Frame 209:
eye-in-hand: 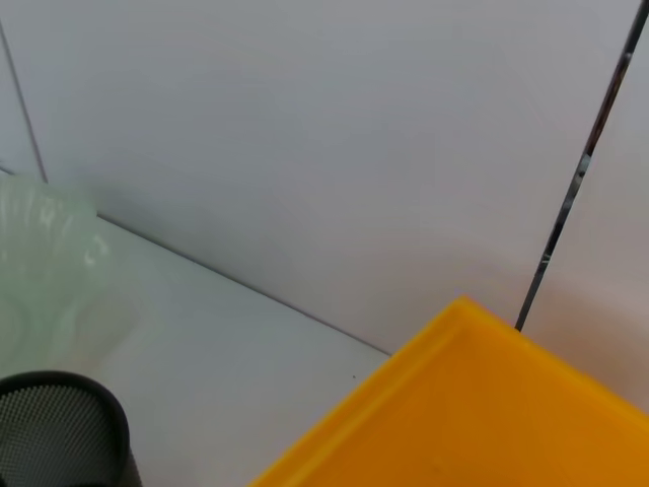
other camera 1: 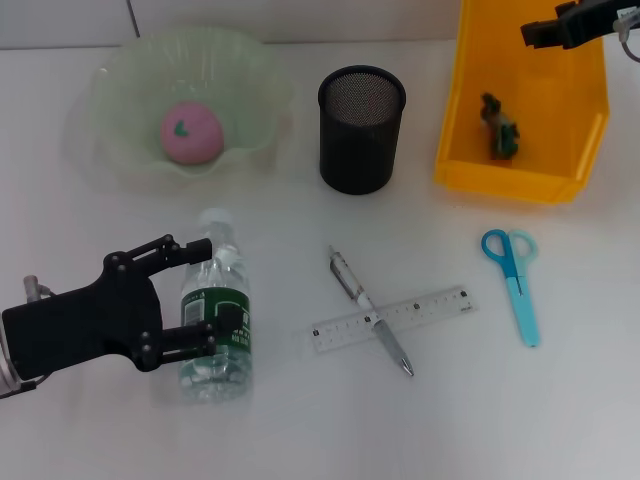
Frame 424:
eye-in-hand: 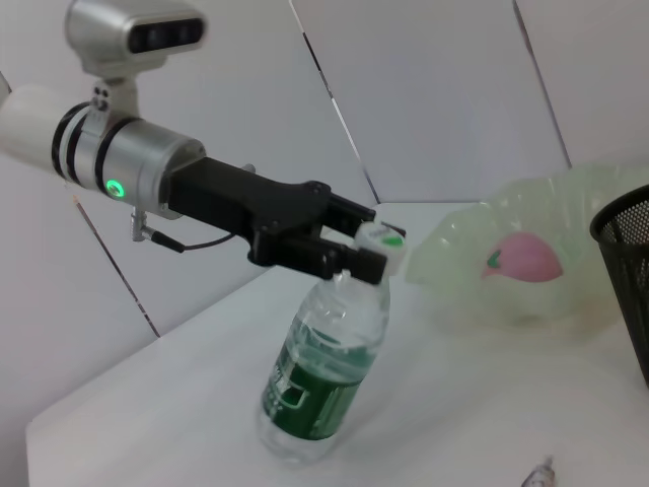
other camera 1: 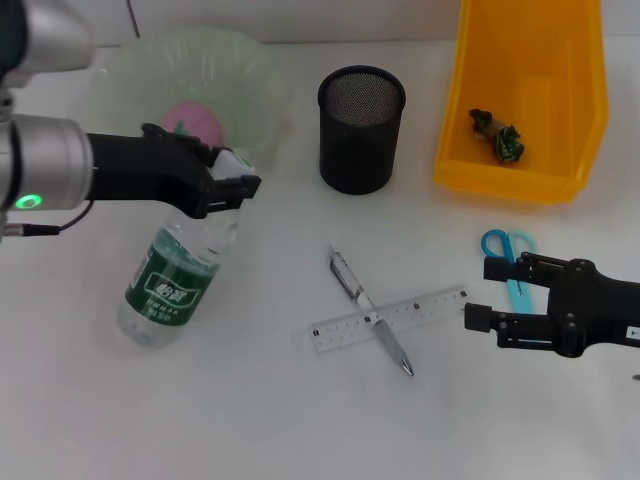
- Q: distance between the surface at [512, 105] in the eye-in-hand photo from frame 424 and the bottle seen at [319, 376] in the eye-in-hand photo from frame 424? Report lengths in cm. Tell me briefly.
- Looks like 40.9 cm.
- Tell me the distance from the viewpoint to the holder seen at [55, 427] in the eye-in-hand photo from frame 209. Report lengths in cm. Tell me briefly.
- Depth: 27.9 cm.
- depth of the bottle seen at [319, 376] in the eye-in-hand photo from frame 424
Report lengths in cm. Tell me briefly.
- Roughly 37.1 cm from the viewpoint.
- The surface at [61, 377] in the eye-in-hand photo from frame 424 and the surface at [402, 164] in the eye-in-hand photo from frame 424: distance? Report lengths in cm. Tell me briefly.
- Around 55.3 cm, point to point.
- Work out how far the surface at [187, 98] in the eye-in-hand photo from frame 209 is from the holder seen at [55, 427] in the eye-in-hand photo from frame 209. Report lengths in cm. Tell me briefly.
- Best guess: 19.9 cm.
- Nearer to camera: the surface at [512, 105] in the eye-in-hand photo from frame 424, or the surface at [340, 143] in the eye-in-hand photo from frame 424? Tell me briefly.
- Should be the surface at [512, 105] in the eye-in-hand photo from frame 424.
